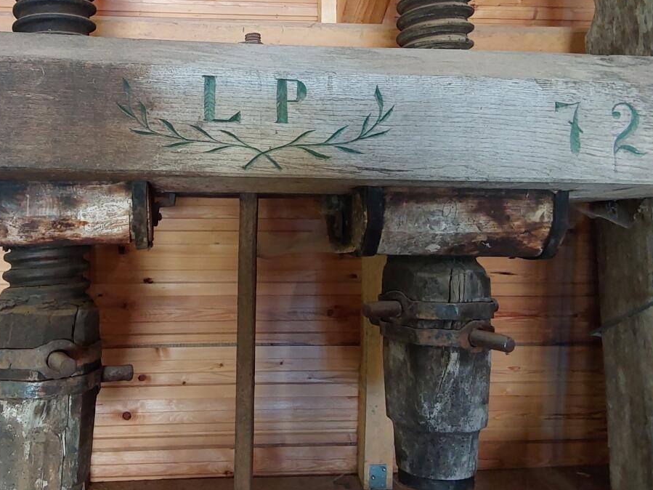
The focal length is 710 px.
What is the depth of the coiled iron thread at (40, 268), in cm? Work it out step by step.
Edge pixels: (4, 259), (90, 262)
Real size ≈ 14.9 cm
Apparent size = sqrt((90 - 4)^2 + (262 - 259)^2) = 86 px
Depth = focal length * real size / apparent size = 710 * 14.9 / 86 = 123.0 cm
